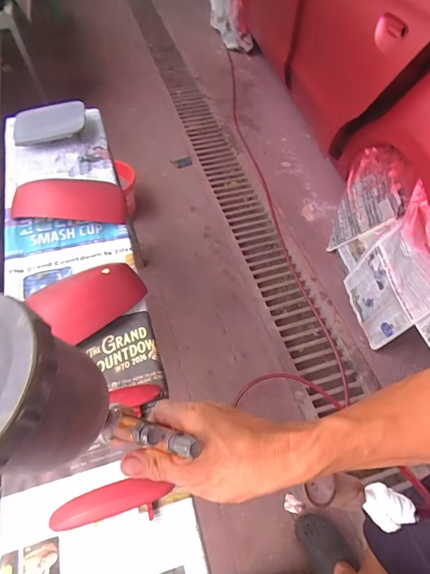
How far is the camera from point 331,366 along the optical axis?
1.390 meters

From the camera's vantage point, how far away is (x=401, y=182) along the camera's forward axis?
1211mm

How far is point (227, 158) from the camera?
2200 mm

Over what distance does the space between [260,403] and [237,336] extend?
28.4cm

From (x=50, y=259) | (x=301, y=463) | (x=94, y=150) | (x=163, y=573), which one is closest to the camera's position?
(x=301, y=463)

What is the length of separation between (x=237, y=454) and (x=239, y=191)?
186.4 cm

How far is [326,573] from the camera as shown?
967 mm

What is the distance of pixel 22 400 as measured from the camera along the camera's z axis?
181 mm

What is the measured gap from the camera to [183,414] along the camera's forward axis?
317mm

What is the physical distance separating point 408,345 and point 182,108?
6.807 ft

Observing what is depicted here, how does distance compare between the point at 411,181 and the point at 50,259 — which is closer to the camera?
the point at 50,259

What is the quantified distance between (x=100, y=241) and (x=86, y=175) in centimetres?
22.9

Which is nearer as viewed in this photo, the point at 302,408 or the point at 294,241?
the point at 302,408

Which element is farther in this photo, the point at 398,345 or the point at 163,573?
the point at 398,345

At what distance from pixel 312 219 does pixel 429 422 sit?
1706 millimetres

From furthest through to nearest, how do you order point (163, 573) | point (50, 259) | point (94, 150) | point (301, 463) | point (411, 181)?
1. point (411, 181)
2. point (94, 150)
3. point (50, 259)
4. point (163, 573)
5. point (301, 463)

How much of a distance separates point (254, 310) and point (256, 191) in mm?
796

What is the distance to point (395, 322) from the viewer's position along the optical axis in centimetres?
125.3

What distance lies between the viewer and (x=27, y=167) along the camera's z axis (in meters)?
0.918

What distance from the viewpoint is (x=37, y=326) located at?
0.674ft

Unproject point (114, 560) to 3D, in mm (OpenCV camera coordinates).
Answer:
(-130, 353, 462)

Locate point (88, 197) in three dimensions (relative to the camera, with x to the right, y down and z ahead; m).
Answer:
(-0.276, -0.196, 0.781)

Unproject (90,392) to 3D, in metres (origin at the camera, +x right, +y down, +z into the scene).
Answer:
(-0.086, 0.073, 0.247)
